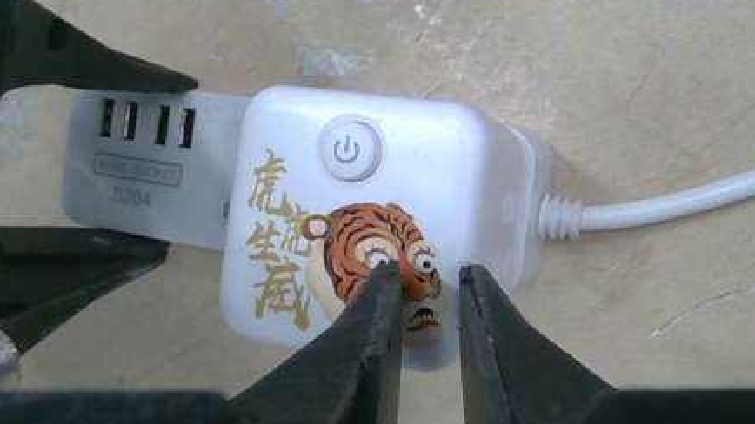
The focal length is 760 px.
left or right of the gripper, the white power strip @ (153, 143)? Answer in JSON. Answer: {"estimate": "left"}
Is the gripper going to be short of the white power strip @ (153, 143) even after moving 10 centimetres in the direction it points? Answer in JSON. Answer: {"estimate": false}
